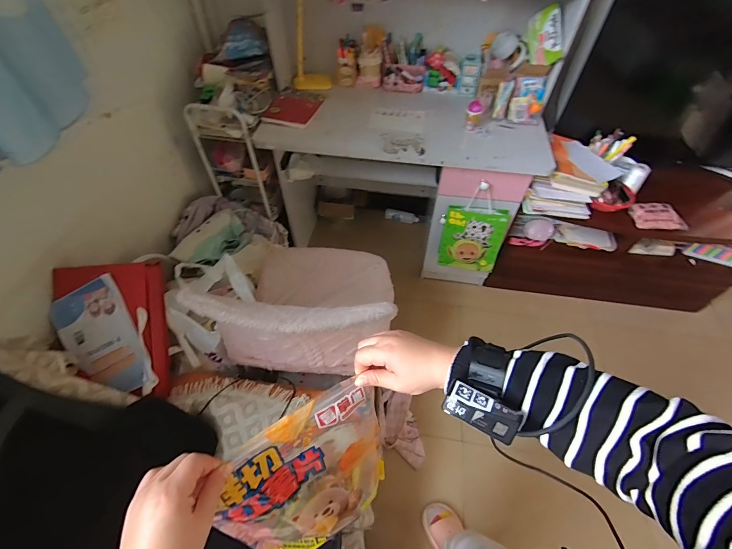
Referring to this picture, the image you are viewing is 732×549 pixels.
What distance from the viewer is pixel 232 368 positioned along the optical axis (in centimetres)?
105.5

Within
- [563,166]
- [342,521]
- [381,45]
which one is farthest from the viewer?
[381,45]

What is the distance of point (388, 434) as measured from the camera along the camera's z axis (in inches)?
48.73

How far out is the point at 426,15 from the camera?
4.049 feet

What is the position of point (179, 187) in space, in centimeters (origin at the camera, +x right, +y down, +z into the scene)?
(-72.3, -33.7, 135.2)

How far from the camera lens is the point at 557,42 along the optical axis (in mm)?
1071

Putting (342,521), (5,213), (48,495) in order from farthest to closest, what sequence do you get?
(5,213), (48,495), (342,521)

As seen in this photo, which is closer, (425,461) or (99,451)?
(99,451)

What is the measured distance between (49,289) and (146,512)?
0.87 meters

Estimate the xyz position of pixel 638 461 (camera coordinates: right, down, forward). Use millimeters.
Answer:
(217, 149, 277)

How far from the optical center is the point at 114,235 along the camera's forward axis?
42.00 inches

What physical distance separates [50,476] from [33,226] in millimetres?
586

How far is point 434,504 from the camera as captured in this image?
1.13 metres

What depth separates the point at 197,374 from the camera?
1016 millimetres

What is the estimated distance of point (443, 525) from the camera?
1065mm

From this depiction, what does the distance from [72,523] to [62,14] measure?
1.10 meters

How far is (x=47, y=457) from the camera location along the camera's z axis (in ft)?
2.02

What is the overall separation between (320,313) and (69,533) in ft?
1.92

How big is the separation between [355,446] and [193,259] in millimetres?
966

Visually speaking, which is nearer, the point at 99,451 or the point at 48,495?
the point at 48,495

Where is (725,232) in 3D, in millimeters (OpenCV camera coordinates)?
(1296, -152, 1257)

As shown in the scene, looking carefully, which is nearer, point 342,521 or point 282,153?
point 342,521

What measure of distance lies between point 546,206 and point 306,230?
1.09 metres
